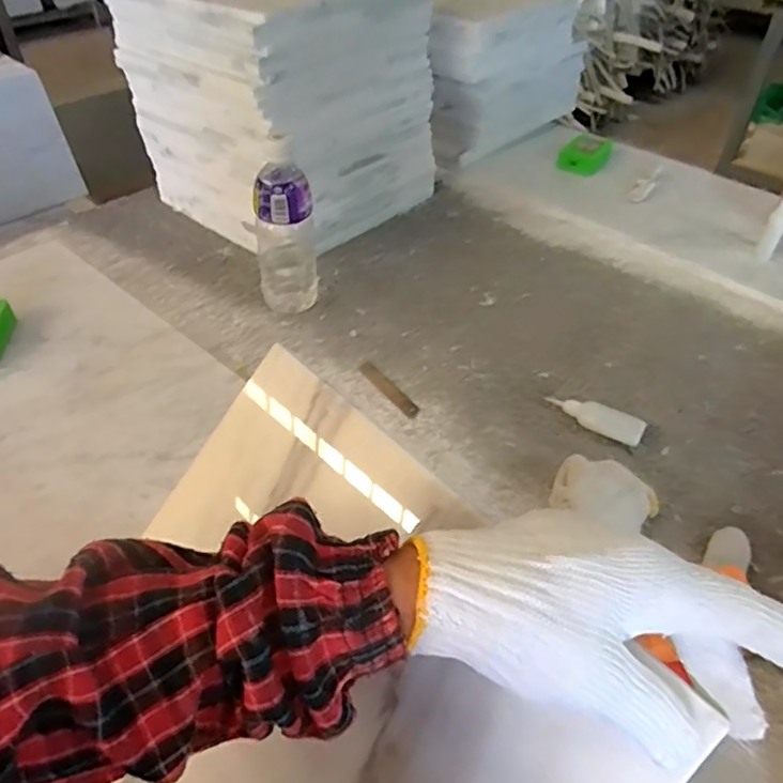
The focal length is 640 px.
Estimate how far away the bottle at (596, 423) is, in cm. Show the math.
Opposite edges: (545, 397), (642, 436)
True size ≈ 10.7 cm
Apparent size = √((642 - 545)² + (436 - 397)²) = 105 px
Depth = focal length × true size / apparent size = 640 × 10.7 / 105 = 65.2 cm
